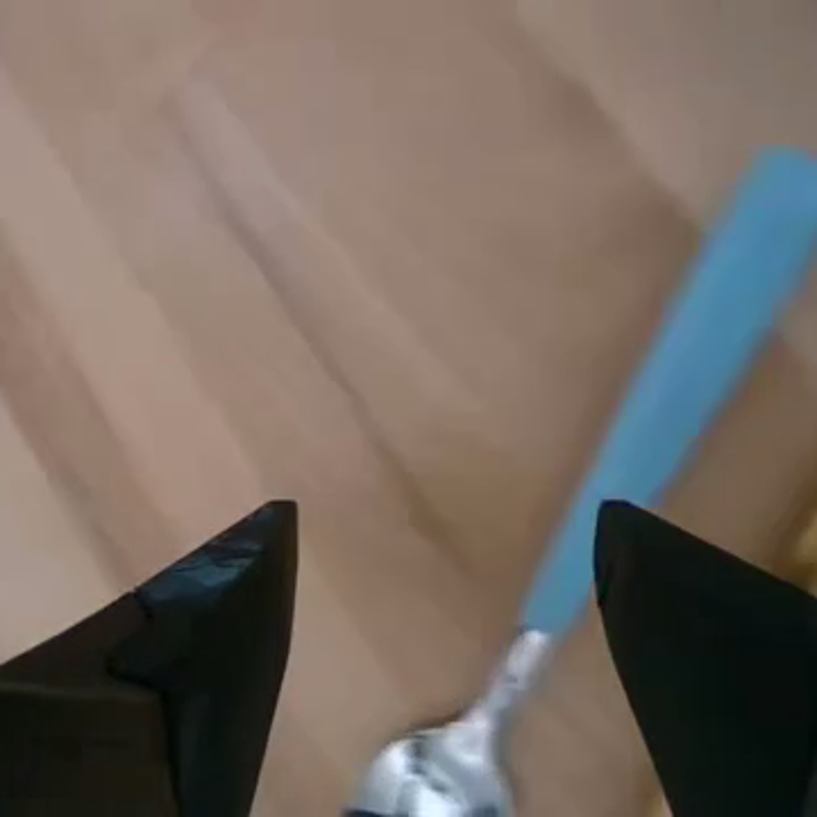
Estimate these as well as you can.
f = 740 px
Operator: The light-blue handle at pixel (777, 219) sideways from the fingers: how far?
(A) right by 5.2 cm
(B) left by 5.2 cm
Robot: A
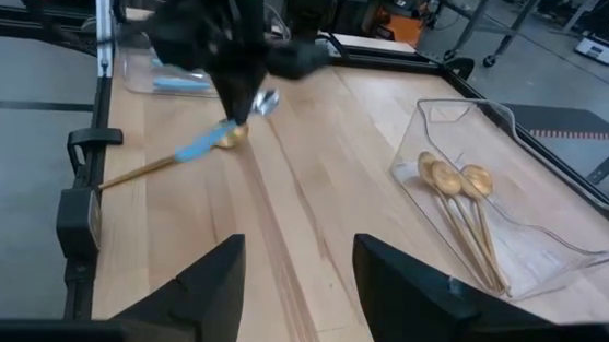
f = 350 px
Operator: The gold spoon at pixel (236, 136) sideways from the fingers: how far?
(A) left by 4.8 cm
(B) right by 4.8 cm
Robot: A
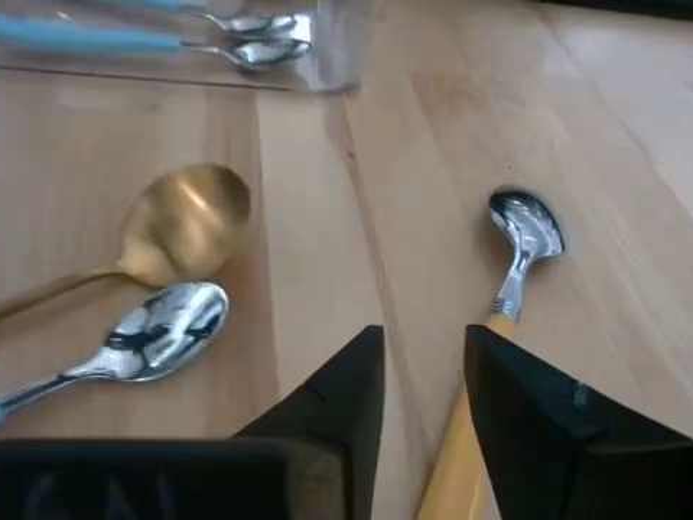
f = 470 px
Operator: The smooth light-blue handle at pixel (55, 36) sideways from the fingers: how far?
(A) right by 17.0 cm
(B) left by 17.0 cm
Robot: B
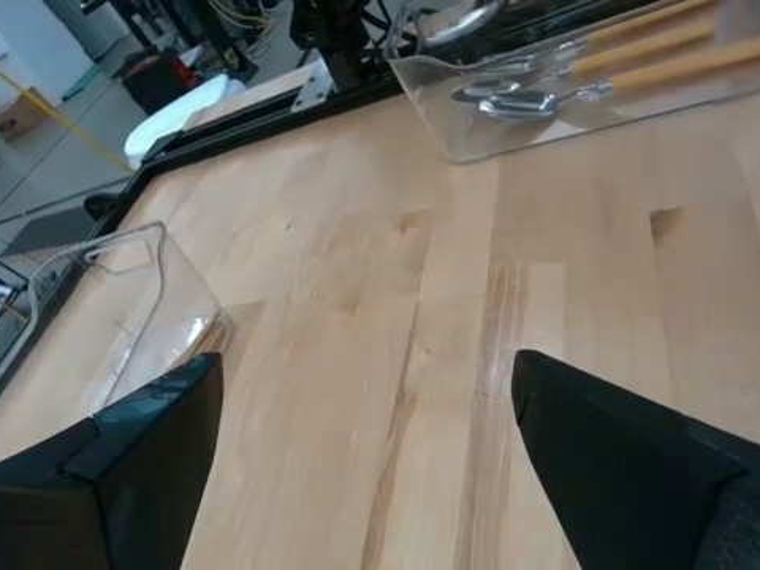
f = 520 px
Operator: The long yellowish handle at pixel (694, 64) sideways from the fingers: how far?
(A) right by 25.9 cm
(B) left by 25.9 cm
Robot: A
